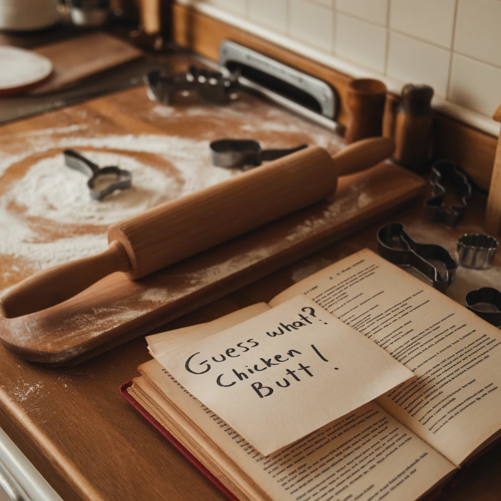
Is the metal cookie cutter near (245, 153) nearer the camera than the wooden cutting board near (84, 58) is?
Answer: yep
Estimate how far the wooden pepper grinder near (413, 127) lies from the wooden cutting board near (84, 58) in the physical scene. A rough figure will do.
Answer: Roughly 48 centimetres in a straight line.
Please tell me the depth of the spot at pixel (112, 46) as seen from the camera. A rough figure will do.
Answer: Somewhere near 136 centimetres.
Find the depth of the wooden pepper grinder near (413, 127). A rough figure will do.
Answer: Maybe 107 centimetres.
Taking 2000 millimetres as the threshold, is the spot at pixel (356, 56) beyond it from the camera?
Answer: nope
